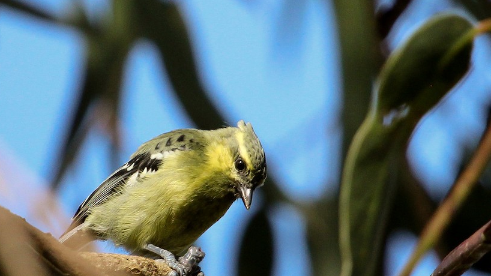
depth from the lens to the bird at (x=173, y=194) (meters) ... 0.518
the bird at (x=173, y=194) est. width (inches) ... 2.2
